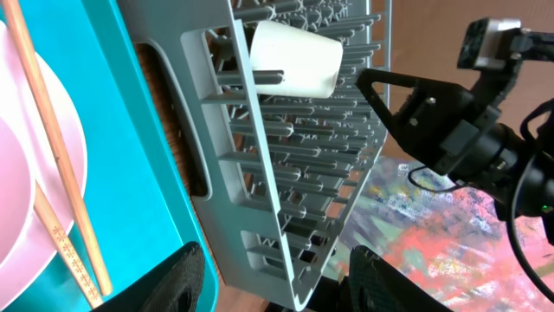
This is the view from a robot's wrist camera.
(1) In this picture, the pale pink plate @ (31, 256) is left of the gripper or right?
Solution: I'd say left.
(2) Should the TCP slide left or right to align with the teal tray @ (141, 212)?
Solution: Left, judging by the image.
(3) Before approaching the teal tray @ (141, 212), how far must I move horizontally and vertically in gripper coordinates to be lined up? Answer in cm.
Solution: The sideways and vertical offset from the gripper's axis to the teal tray @ (141, 212) is 11.9 cm left and 8.0 cm down.
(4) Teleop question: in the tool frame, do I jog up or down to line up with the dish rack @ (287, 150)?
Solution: In the end effector's frame, pointing straight at the dish rack @ (287, 150) requires the gripper to move down.
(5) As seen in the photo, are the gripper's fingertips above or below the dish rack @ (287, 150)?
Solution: In the photo, the gripper's fingertips are below the dish rack @ (287, 150).
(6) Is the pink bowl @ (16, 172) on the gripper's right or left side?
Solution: Left!
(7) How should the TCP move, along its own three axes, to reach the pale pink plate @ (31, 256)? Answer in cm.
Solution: It's 14.5 cm left, 5.4 cm down and 5.2 cm forward.
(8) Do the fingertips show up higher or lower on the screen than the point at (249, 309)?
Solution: In the image, the fingertips appear higher than the point at (249, 309).
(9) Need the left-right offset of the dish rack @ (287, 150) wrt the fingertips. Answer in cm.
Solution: About 1.3 cm right, I think.
